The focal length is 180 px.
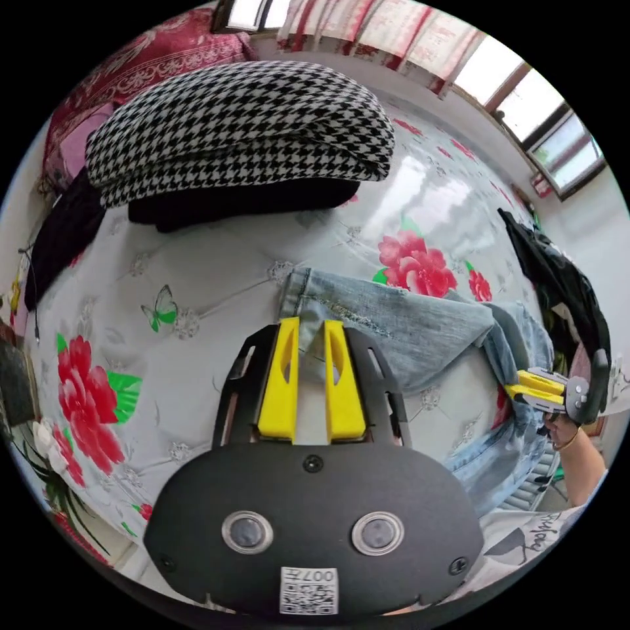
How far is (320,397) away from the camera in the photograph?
0.552ft

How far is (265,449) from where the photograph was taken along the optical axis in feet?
0.160

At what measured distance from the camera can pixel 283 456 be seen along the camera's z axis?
0.047 m

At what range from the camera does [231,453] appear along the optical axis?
0.046m

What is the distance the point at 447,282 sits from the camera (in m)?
0.239

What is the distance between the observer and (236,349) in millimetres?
164

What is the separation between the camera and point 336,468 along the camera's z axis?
4.4 cm

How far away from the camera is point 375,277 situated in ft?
0.702
